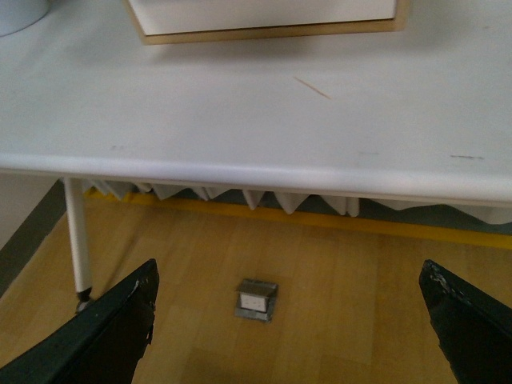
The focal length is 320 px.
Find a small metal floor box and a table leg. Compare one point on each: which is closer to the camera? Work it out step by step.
Small metal floor box: at (256, 300), depth ≈ 90.4 cm
Table leg: at (77, 241), depth ≈ 75.6 cm
Depths: 75.6 < 90.4
Closer: table leg
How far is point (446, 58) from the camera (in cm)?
31.4
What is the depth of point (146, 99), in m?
0.390
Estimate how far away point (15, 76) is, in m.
0.504
